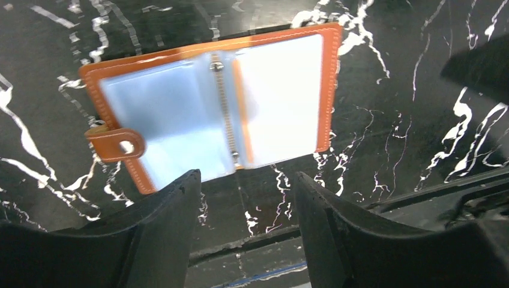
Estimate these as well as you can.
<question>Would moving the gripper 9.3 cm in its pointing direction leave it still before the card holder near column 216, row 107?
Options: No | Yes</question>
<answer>No</answer>
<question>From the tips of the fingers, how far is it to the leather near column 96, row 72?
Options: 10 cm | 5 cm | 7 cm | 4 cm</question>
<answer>10 cm</answer>
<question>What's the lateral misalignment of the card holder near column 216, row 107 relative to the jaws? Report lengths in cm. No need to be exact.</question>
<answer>left by 2 cm</answer>
